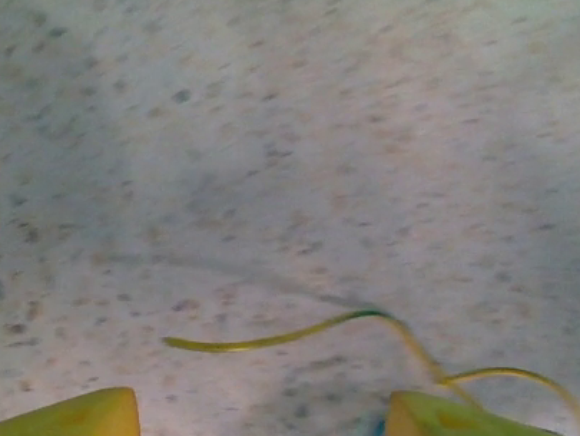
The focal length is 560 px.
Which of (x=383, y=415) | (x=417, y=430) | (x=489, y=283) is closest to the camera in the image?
(x=417, y=430)

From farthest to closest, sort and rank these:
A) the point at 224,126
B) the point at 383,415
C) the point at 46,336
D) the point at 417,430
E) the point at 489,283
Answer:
the point at 489,283 > the point at 383,415 > the point at 224,126 > the point at 46,336 > the point at 417,430

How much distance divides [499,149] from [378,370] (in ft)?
0.273

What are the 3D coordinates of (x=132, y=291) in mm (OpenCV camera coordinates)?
(-37, 17, 130)

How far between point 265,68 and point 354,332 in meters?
0.078

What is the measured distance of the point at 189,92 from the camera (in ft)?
0.449

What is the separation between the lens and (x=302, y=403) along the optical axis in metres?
0.153

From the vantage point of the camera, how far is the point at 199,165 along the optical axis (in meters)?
0.138

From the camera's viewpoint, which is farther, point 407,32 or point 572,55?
point 572,55

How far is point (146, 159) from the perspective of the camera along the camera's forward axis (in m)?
0.132

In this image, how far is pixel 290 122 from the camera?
0.495 feet

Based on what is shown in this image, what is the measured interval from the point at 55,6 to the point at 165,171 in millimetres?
45

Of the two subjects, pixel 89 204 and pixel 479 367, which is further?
pixel 479 367

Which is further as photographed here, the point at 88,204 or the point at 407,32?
the point at 407,32

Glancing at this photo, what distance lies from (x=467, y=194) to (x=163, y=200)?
0.327 ft

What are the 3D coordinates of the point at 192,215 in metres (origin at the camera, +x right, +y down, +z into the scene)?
(-0.024, -0.001, 0.138)

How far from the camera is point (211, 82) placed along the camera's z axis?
14.0cm

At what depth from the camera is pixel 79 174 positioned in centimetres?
12.4

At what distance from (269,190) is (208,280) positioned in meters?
0.029

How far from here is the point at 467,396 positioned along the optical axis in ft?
0.600

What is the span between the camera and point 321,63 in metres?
0.155

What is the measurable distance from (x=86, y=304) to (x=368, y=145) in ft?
0.292

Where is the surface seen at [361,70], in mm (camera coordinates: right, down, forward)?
(20, -42, 162)
